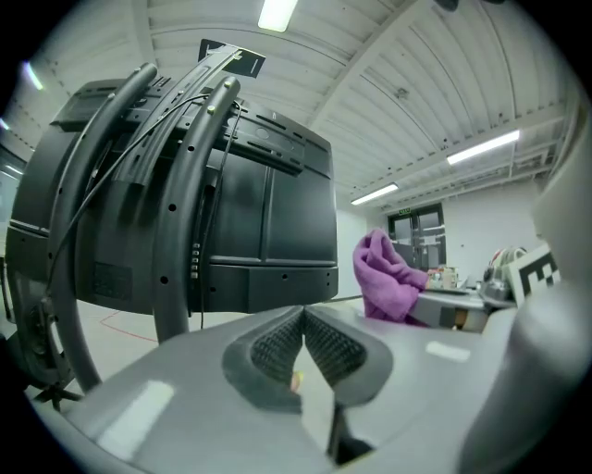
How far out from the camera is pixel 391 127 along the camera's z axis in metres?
1.419

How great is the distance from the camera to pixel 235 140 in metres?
0.235

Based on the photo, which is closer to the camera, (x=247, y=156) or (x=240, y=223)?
(x=247, y=156)

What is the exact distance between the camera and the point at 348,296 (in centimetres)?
344.4

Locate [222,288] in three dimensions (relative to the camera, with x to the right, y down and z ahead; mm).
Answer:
(-155, 106, 254)

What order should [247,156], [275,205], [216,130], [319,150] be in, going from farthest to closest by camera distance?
[319,150] > [275,205] > [247,156] > [216,130]

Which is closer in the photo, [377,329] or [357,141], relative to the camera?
[377,329]

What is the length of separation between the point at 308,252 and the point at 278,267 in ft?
0.367

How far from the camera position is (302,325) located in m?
0.100

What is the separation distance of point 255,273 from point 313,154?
46.5 cm

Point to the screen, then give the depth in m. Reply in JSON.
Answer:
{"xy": [231, 232], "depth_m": 0.295}

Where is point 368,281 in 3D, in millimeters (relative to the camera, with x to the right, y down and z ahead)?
(80, 52, 146)

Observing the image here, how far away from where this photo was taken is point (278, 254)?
355mm

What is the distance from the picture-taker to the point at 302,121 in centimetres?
156.9

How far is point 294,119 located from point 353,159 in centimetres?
128.3

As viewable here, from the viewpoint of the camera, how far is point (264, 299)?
0.285 m

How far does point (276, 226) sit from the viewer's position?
1.186ft

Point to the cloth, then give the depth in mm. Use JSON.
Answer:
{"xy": [384, 279], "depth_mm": 136}

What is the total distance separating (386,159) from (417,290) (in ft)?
9.514
